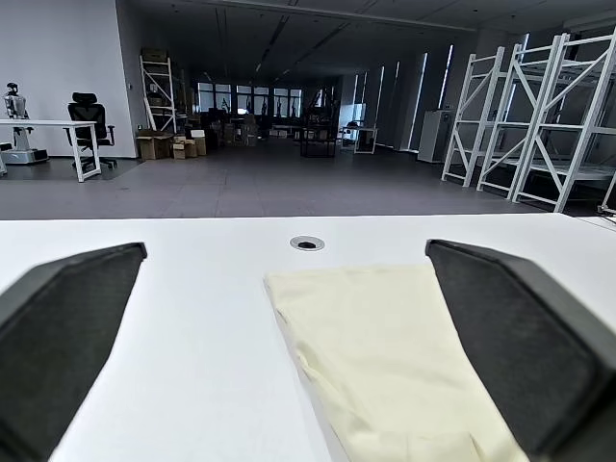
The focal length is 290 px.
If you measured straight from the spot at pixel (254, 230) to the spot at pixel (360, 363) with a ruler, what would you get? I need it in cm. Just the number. 31.1
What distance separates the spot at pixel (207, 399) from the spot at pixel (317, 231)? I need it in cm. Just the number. 34.6
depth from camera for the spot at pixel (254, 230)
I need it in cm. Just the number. 49.7
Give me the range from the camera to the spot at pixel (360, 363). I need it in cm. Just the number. 24.7
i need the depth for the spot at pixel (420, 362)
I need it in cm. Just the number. 25.4
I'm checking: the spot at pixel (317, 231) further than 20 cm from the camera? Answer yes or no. Yes
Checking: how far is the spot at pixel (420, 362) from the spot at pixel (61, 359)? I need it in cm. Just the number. 25.8
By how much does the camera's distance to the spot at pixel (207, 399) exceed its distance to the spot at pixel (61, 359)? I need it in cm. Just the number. 14.9
